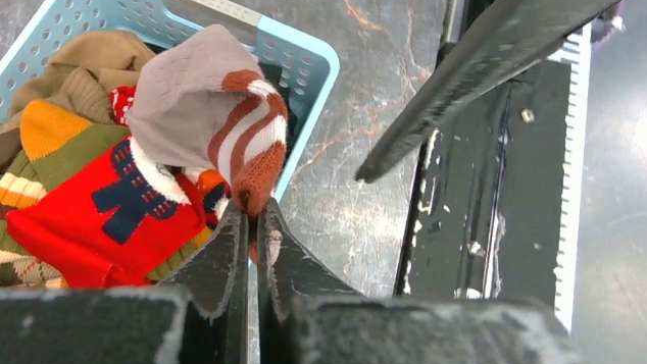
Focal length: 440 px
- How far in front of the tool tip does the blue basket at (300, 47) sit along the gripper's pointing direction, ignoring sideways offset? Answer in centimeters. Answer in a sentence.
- To be level with the blue basket at (300, 47), the gripper must still advance 16.8 centimetres.
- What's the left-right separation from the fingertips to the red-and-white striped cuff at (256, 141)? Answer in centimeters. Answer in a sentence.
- Compared with the fingertips, the red-and-white striped cuff at (256, 141) sits off to the side by 0.1 centimetres right.
